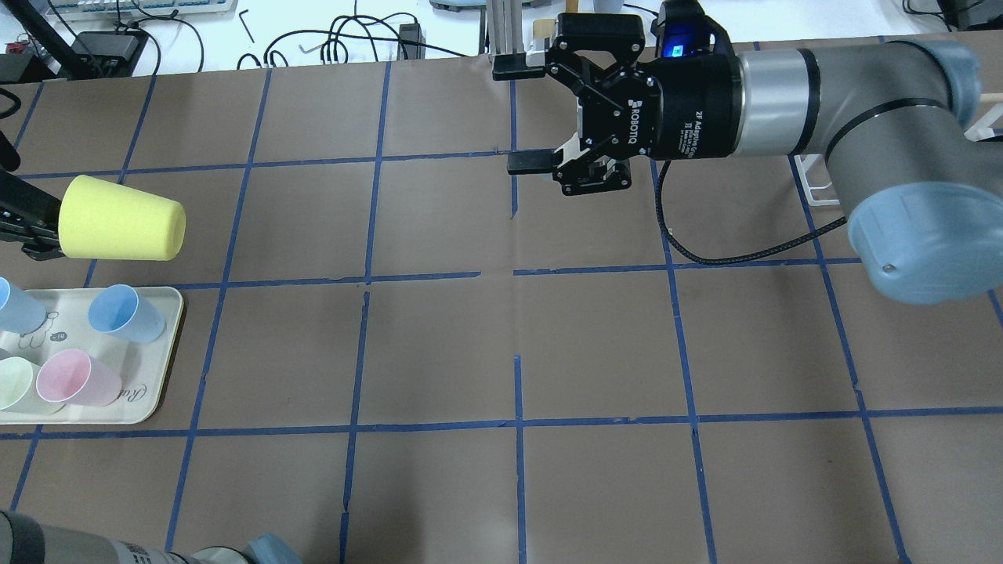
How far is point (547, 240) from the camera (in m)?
0.904
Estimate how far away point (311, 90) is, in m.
1.080
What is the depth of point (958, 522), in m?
0.705
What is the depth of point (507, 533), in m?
0.721
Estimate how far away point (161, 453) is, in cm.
79.6
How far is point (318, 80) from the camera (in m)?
1.085
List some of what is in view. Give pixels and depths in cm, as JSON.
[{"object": "pink plastic cup", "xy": [75, 377], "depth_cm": 81.0}, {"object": "cream white plastic cup", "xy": [19, 393], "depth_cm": 77.2}]
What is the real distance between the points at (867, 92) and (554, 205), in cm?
59.9
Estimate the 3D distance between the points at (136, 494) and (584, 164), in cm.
77.6
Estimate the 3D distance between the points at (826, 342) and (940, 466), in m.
0.208
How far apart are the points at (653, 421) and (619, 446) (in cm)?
6.0
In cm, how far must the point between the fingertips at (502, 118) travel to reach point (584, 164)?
7.5
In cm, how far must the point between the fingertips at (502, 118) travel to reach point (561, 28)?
8.8
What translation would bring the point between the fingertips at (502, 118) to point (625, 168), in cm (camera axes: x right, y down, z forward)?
10.3, 3.4, 2.8
